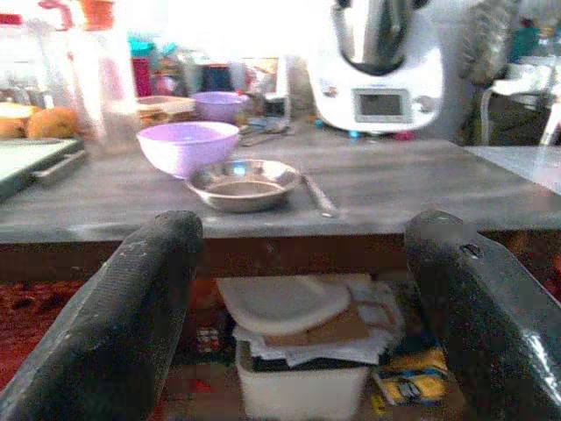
dist the purple bowl located at (x=188, y=146) to the spot at (x=85, y=180):
17.2cm
the purple bowl located at (x=188, y=146) z-depth:
45.2cm
measured distance the shallow steel dish located at (x=244, y=181) to the spot at (x=313, y=216):
12.6cm
lens-to-shallow steel dish located at (x=244, y=181) distance:
47.9cm
the spot at (x=417, y=181) / the spot at (x=505, y=137) distance:
47.8cm
estimated depth of the spot at (x=221, y=56):
92.7cm
